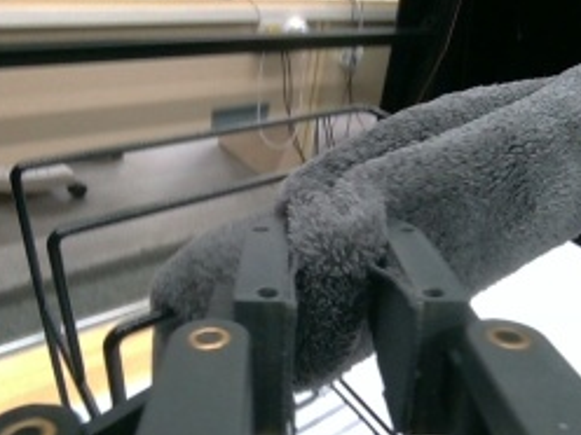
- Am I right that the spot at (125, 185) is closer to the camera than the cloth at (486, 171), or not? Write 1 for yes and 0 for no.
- 0
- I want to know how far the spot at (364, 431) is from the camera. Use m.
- The depth is 0.402m.
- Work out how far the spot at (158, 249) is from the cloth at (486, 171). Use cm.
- Roughly 151.9cm in a straight line.
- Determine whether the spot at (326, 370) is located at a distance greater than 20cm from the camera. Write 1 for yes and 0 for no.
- 0
